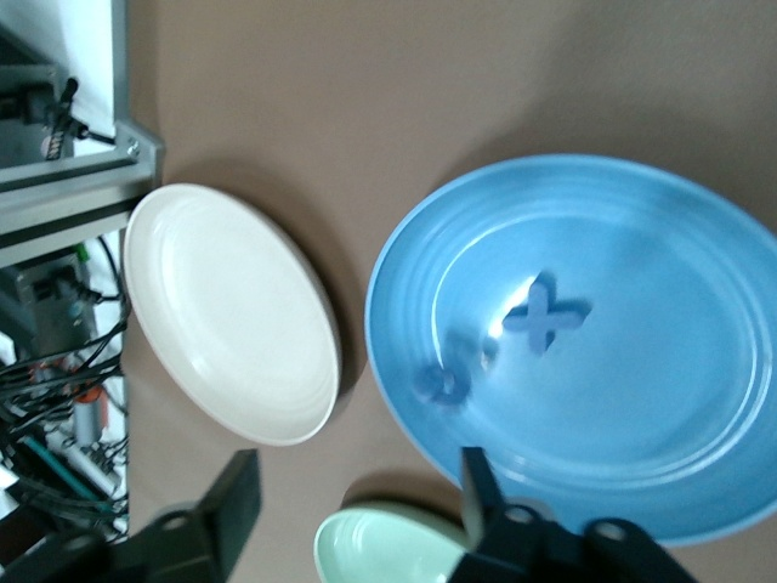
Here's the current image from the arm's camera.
The end effector points straight at the beige plate at pixel (232,316) after shifting 10.5 centimeters left and 2.1 centimeters up.
The end effector points straight at the blue plate at pixel (680,402) after shifting 13.9 centimeters right and 0.6 centimeters up.
From the look of it, the blue plate at pixel (680,402) is 20.7 centimeters from the camera.
The beige plate at pixel (232,316) is at a depth of 34.7 centimeters.
